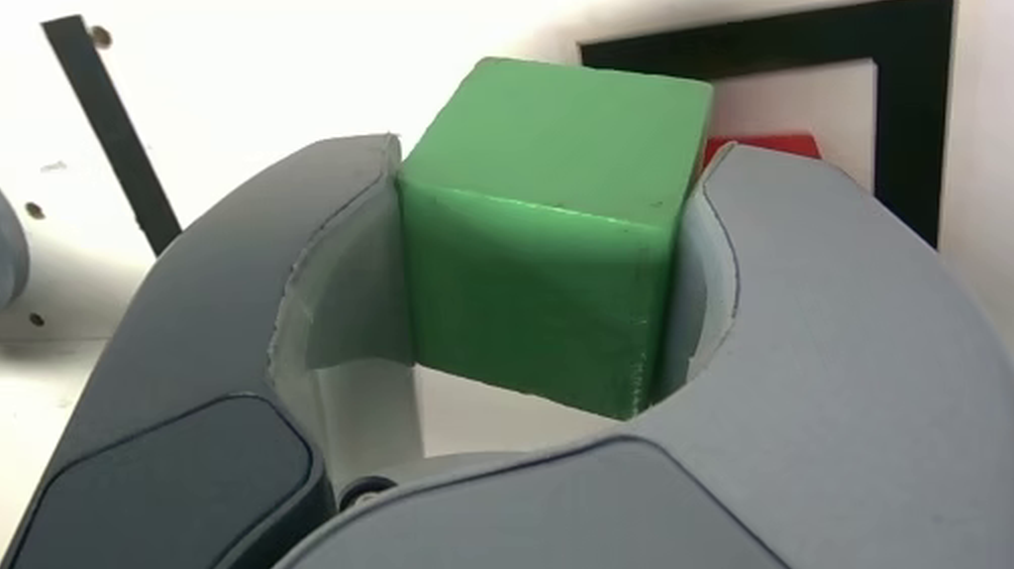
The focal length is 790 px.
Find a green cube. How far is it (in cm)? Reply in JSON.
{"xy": [546, 184], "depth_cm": 10.6}
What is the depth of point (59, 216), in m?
0.344
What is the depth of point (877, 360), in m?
0.069
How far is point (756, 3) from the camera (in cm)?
21.8
